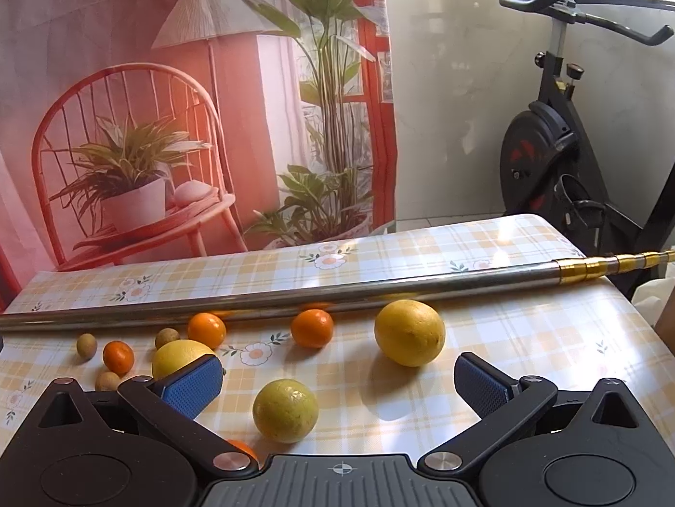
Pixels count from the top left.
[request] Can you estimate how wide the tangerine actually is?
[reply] 4.0 cm
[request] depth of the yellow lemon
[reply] 27.5 cm
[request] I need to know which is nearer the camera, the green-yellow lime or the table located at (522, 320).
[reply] the green-yellow lime
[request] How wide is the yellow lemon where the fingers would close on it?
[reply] 6.1 cm
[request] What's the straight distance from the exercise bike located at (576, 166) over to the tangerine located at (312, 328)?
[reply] 94.2 cm
